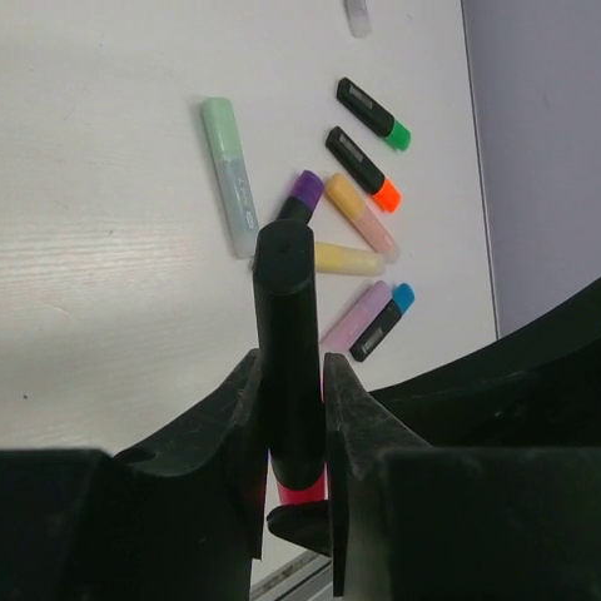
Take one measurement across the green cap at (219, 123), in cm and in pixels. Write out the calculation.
True span: about 4.4 cm
Edge pixels: (214, 98), (227, 159)
Span in pixels = sqrt((227 - 214)^2 + (159 - 98)^2) = 62 px
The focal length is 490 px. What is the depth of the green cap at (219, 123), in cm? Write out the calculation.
Distance = focal length * true span / span in pixels = 490 * 4.4 / 62 = 34.8 cm
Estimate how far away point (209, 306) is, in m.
0.357
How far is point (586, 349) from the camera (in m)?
0.145
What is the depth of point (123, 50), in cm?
31.9
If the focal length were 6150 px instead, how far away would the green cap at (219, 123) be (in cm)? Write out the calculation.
Distance = focal length * true span / span in pixels = 6150 * 4.4 / 62 = 436.5 cm
